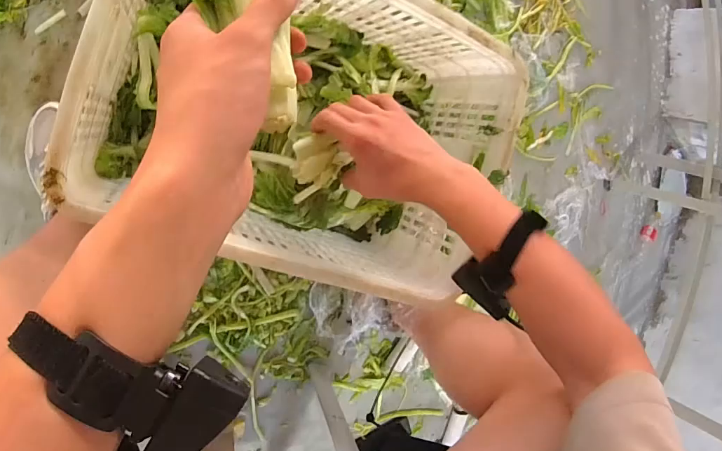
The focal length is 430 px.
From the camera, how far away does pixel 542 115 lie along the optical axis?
1004 mm

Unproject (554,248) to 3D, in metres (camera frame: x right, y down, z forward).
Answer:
(0.173, 0.019, 0.357)

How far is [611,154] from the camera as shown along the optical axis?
1.17 metres

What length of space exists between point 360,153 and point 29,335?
1.138ft

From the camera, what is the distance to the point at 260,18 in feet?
0.62

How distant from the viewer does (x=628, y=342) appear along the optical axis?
0.986 feet

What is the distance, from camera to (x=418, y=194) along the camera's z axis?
418 millimetres

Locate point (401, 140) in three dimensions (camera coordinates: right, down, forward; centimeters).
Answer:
(4.2, -8.4, 42.3)

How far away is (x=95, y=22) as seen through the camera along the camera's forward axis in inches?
12.72

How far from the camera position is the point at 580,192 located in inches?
42.90

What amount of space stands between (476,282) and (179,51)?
34.0cm

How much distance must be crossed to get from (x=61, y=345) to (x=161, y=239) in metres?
0.06

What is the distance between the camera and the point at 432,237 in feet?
2.16

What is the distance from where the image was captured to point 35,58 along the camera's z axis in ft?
1.70

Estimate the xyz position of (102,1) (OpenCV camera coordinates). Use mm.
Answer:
(-237, -223, 319)
